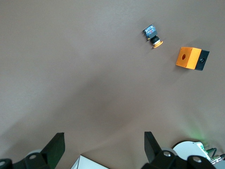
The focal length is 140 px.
fingertips to the orange-and-black cube located at (x=191, y=59), forward component along the tool axis only (metres)? Use a full sentence.
Counting only the direction the gripper points, the orange-and-black cube located at (x=191, y=59) is ahead of the jaw tips by 0.317 m.
How do I reposition the tool tip sideways and up or down so it's aimed at the orange-and-black cube located at (x=191, y=59) (metres)? Use a full sentence.
Relative to where the gripper currently aims, the orange-and-black cube located at (x=191, y=59) lies 0.286 m right and 0.113 m up.
Is the yellow-capped button located at (x=153, y=36) right of the gripper or left of it? Use a full sentence.
The lateral correction needed for the yellow-capped button located at (x=153, y=36) is to the right.
Along the gripper's own up/down axis, how far is the yellow-capped button located at (x=153, y=36) from the gripper's pointing line (metres)? Use a full sentence.
The vertical component of the yellow-capped button located at (x=153, y=36)'s offset from the gripper axis, in the wrist image, is 0.195 m up.
how far till the fingertips are even with the yellow-capped button located at (x=153, y=36)
[metres] Use a full sentence.
To be level with the yellow-capped button located at (x=153, y=36), the gripper must still advance 0.342 m.
